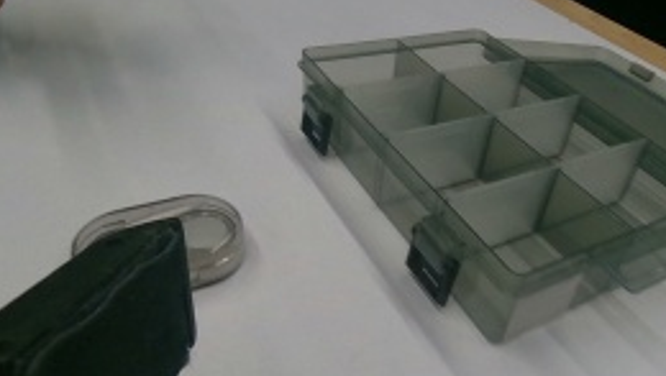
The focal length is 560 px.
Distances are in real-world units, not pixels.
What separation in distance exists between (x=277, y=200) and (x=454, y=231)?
10.4 cm

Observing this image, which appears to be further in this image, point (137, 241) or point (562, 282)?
point (562, 282)

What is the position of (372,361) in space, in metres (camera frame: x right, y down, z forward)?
(0.015, 0.065, 0.207)

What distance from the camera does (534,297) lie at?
197 millimetres

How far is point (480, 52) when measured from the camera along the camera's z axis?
370mm

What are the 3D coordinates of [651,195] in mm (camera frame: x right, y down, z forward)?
(162, 4, 263)

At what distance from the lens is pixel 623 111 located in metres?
0.361

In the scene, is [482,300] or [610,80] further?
[610,80]

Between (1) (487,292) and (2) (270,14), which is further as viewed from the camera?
(2) (270,14)

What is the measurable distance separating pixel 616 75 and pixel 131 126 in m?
0.340

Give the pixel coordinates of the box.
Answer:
(513, 162)

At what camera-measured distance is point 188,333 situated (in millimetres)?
89

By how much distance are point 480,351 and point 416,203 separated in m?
0.067

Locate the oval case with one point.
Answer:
(190,231)

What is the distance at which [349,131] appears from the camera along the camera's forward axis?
282 mm

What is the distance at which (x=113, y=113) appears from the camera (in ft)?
1.113

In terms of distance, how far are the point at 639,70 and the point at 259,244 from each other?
0.328 meters

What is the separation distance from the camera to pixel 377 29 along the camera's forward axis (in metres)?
0.465

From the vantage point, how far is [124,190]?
283mm
